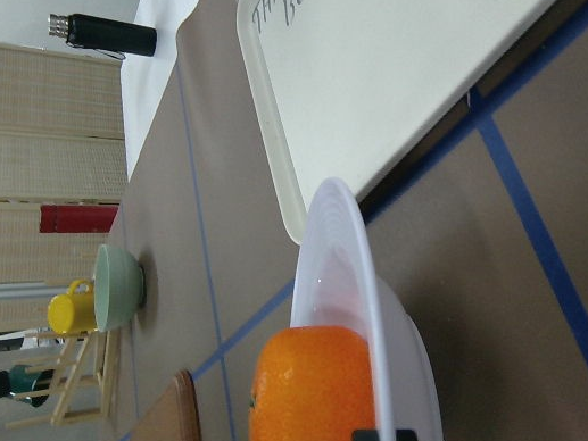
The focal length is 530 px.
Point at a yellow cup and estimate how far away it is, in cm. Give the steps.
Location: (69, 309)
Edge pixels: (69, 286), (72, 332)
Apparent span = sqrt((72 - 69)**2 + (332 - 286)**2) = 46 px
Actual span ~ 7.8 cm
Depth = focal length * actual span / apparent span = 530 * 7.8 / 46 = 89.9 cm
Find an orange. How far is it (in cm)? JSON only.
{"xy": [312, 381], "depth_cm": 17.9}
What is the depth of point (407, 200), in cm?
30.0
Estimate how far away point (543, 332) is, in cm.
22.1
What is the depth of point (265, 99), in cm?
45.3
